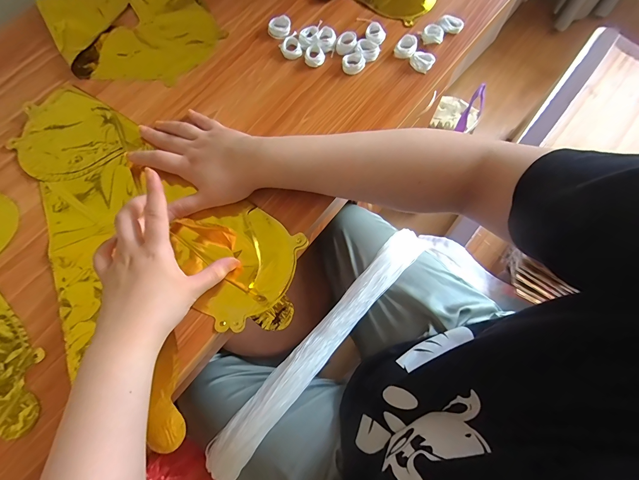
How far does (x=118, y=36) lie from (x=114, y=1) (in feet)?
0.231

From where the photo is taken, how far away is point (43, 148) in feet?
1.311

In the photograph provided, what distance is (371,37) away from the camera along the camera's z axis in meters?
0.441

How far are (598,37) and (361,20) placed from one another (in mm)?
807

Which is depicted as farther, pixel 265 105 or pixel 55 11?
pixel 55 11

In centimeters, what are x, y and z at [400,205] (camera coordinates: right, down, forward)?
(9.3, -4.0, 37.1)

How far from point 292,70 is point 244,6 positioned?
14.4cm

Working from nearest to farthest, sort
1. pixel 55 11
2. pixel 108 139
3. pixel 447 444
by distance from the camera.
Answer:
pixel 447 444
pixel 108 139
pixel 55 11

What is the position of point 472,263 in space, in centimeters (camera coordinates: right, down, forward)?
(31.8, 4.8, 67.0)

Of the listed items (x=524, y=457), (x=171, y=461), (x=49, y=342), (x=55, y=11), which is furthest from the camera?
(x=171, y=461)

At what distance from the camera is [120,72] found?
17.43 inches

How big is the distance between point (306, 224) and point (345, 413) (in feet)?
0.943

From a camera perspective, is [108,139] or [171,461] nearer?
[108,139]

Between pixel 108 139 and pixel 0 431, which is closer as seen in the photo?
pixel 0 431

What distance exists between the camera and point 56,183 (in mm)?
388

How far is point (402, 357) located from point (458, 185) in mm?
255

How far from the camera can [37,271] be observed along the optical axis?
1.169 ft

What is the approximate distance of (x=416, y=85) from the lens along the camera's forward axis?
0.433 m

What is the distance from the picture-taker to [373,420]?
1.332 feet

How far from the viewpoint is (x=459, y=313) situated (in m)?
0.499

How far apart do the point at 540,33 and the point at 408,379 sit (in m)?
1.455

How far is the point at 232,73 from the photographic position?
0.434m

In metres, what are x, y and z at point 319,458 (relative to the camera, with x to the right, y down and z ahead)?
(0.000, 0.315, 0.464)
